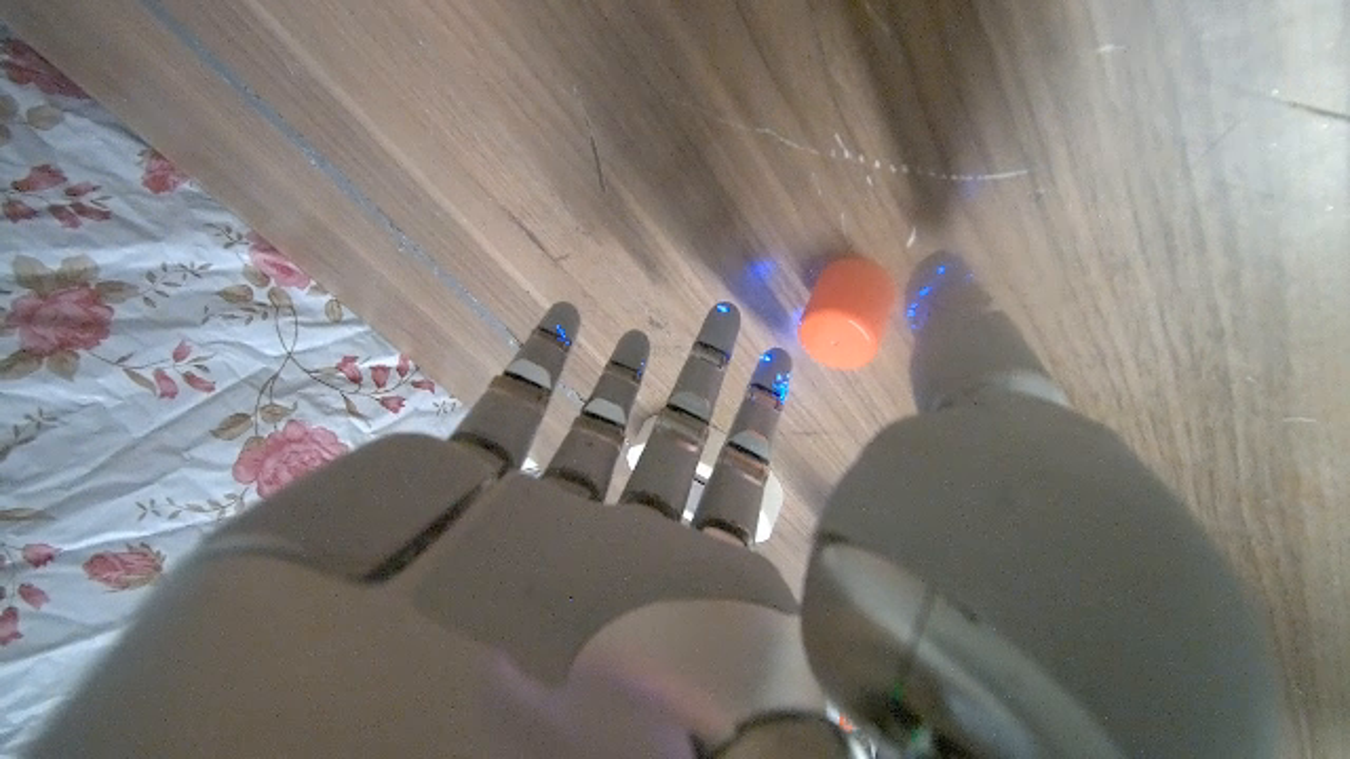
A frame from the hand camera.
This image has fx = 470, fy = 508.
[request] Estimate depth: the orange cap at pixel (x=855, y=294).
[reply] The depth is 149 millimeters.
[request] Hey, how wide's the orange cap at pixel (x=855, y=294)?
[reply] 24 millimeters
